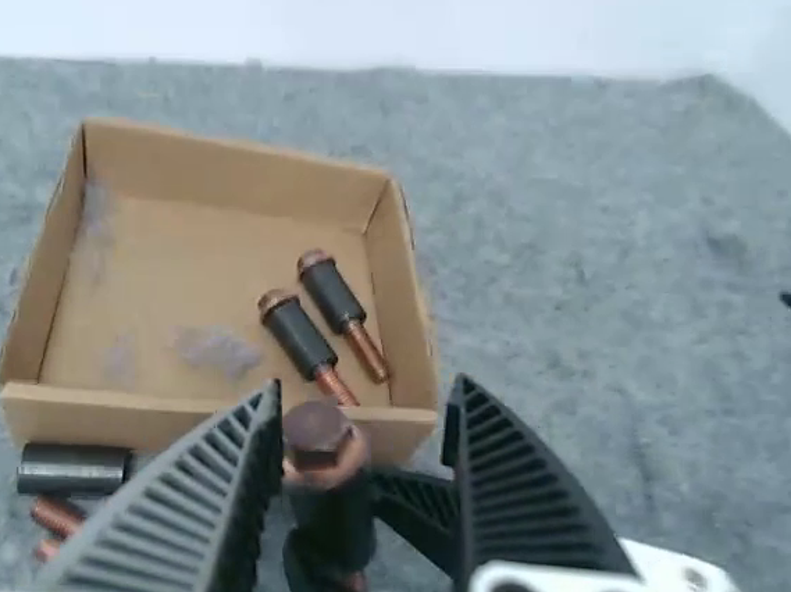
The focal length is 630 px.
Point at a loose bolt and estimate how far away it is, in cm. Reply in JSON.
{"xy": [49, 519], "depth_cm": 21.4}
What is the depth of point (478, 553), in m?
0.08
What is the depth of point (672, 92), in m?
0.60
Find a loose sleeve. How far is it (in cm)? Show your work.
Location: (70, 470)
Edges: (74, 496), (75, 445)
Apparent size = √((75 − 74)² + (496 − 445)²) = 51 px
Real size ≈ 1.8 cm
Distance from the camera = focal length × real size / apparent size = 630 × 1.8 / 51 = 22.2 cm
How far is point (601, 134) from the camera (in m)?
0.52
